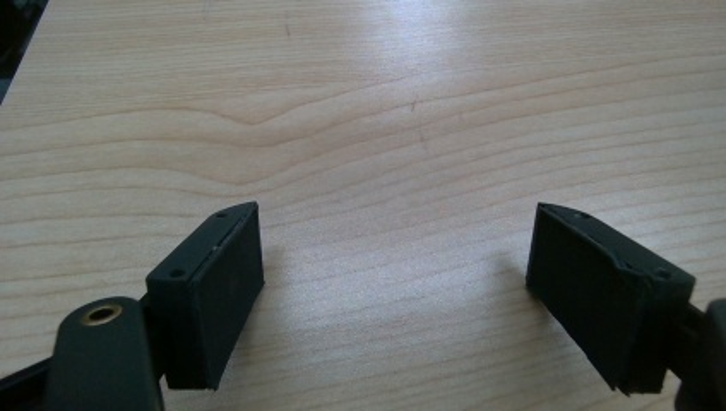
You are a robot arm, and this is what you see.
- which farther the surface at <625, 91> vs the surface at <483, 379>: surface at <625, 91>
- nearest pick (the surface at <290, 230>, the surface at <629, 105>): surface at <290, 230>
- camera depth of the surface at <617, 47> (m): 0.151
